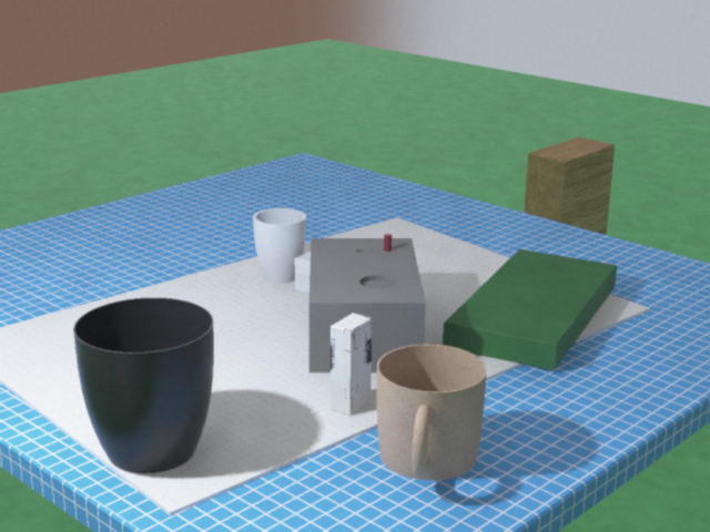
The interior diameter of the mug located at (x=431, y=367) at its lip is 7.7 cm.
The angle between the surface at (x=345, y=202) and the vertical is 90 degrees.
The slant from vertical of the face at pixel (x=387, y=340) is 0 degrees.
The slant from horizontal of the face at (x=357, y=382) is 90 degrees.
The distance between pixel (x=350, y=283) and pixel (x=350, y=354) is 12.1 cm.
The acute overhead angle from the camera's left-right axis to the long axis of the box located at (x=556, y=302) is 64 degrees.
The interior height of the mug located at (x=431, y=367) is 6.9 cm.
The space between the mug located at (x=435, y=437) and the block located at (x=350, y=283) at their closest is 9.3 cm.
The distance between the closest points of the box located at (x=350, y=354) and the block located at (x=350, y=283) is 4.1 cm.
